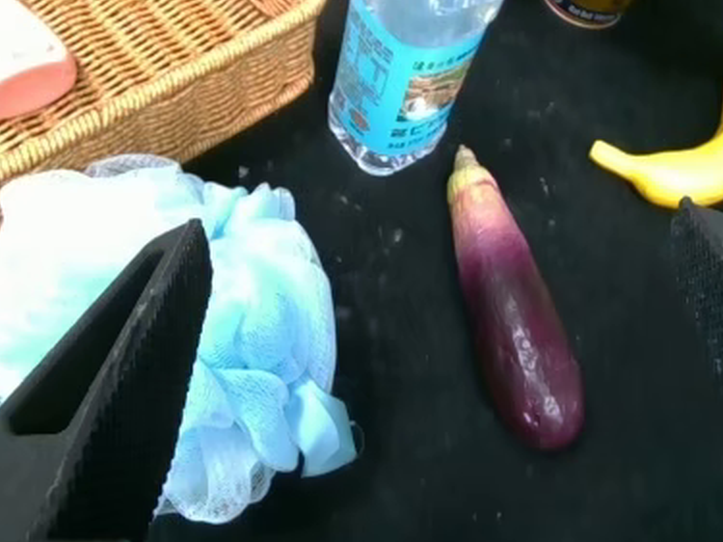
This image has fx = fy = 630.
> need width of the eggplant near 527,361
Around 1.5 in
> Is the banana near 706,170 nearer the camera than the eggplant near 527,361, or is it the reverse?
The eggplant
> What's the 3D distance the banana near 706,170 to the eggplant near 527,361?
Around 7.2 in
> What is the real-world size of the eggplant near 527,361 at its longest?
Around 6.1 in
